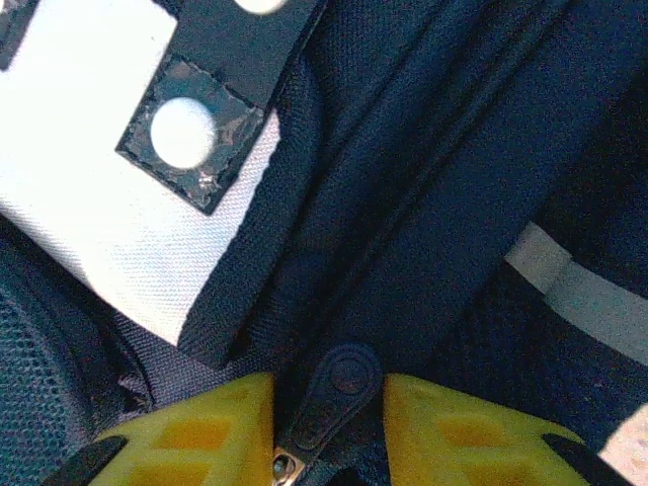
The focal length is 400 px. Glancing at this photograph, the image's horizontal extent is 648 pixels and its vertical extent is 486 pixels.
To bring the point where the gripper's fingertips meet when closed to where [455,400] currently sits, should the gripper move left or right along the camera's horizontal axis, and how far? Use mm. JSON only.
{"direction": "right", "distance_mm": 23}

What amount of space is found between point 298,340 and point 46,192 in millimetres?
62

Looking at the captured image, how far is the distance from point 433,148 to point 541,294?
0.122 ft

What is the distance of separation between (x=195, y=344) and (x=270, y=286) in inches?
0.77

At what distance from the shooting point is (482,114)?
2.83 inches

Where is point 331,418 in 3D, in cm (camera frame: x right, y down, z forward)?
(0.1, 3.5, 8.1)

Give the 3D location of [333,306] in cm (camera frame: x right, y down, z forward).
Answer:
(0.2, 1.2, 8.0)

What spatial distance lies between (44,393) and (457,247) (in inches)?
3.39

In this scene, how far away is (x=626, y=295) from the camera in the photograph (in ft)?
0.236

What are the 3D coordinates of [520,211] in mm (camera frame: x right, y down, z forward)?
(37, -7, 74)

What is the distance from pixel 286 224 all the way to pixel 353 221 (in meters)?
0.013

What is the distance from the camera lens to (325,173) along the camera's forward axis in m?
0.072

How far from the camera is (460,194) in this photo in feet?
0.247

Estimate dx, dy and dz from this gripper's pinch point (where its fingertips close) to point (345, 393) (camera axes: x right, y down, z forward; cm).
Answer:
(0.3, -0.5, -1.3)

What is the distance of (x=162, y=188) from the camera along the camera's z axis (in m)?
0.076

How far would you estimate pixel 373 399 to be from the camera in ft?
0.267

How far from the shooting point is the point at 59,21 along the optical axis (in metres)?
0.078

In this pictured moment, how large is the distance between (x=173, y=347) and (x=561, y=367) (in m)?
0.079

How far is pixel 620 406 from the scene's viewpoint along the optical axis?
7.2 centimetres

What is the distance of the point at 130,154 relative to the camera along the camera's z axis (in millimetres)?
76

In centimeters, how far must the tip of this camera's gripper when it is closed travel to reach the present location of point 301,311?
2.7
